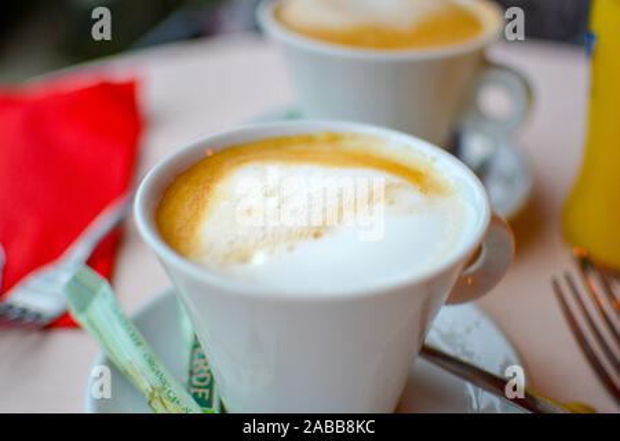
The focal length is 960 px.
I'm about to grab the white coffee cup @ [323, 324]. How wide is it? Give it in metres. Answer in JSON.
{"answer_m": 0.089}
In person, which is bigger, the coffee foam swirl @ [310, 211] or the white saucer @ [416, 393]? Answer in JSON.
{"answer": "white saucer"}
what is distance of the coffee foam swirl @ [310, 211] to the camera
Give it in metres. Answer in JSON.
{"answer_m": 0.273}
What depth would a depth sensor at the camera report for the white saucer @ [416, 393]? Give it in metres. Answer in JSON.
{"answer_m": 0.302}
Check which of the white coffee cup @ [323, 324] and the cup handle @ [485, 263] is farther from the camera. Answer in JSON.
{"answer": "cup handle"}
